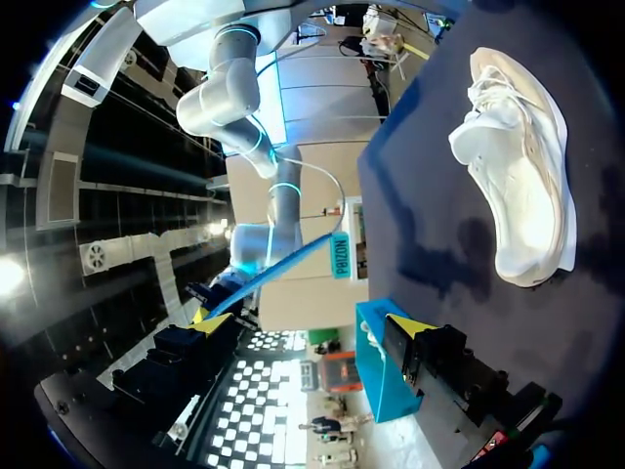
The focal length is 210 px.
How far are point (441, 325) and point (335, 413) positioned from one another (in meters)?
6.894

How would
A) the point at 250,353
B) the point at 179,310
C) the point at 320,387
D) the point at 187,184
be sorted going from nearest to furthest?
the point at 320,387
the point at 179,310
the point at 187,184
the point at 250,353

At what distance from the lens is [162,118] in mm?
3916

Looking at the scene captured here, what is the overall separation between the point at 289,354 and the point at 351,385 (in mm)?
4356

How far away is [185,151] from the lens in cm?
500.0

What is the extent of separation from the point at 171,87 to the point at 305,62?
504.6 centimetres

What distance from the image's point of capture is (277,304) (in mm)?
2658

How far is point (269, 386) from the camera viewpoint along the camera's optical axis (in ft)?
18.555

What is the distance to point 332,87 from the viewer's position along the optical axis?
1949 mm

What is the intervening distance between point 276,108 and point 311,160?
2.198 feet

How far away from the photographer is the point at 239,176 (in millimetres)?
2133

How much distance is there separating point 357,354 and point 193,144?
7.011m

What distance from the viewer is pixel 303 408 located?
4972mm

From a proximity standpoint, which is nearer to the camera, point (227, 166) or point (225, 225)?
point (227, 166)

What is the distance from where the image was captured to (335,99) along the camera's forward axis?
6.499 ft

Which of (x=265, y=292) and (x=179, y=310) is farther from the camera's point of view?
(x=179, y=310)

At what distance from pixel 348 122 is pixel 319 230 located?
4.200 feet

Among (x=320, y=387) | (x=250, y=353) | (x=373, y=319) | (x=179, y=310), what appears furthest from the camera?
(x=250, y=353)

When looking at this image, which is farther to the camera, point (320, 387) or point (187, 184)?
point (187, 184)

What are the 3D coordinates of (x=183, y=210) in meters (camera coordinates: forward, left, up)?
(5.149, 3.712, 0.837)

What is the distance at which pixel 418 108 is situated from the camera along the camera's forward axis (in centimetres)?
37.2

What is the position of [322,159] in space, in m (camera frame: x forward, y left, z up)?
(2.072, -0.126, 0.842)

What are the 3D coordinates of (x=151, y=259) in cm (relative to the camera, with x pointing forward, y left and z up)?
(394.4, 388.7, -49.1)
